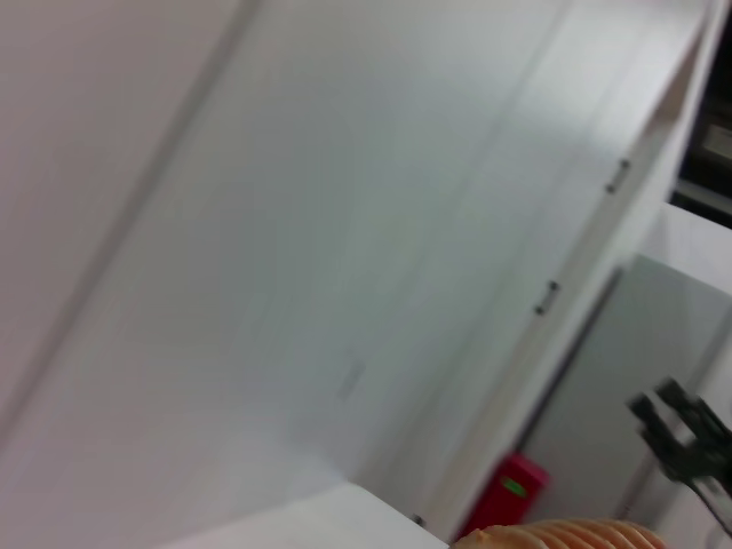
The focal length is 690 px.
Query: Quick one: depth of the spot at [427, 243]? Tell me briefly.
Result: In camera coordinates, the spot at [427, 243] has a depth of 0.603 meters.
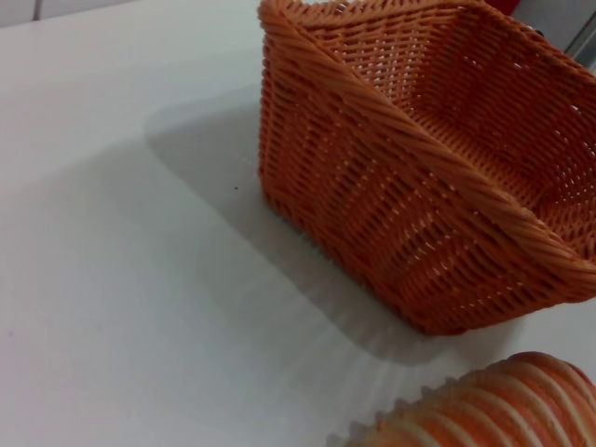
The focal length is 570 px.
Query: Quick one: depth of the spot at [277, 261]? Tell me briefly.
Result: In camera coordinates, the spot at [277, 261] has a depth of 0.289 meters.
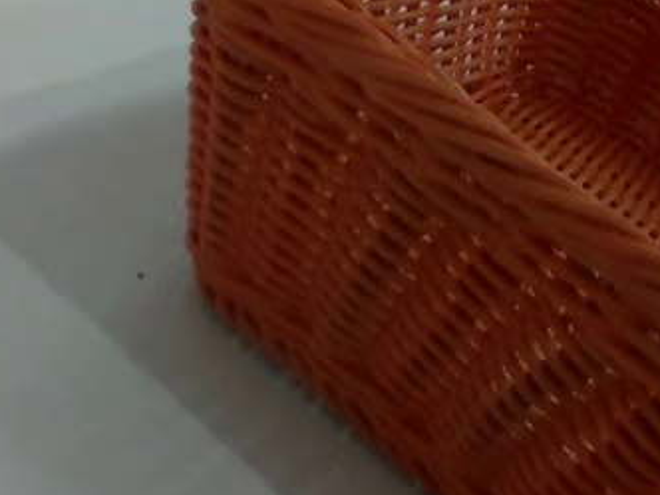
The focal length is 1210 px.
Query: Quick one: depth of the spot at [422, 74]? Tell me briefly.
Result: In camera coordinates, the spot at [422, 74] has a depth of 0.232 meters.
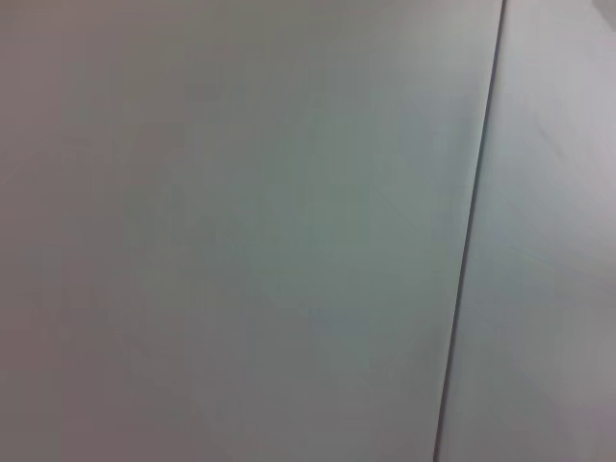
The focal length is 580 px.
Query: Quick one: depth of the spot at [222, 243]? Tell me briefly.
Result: In camera coordinates, the spot at [222, 243] has a depth of 0.365 meters.
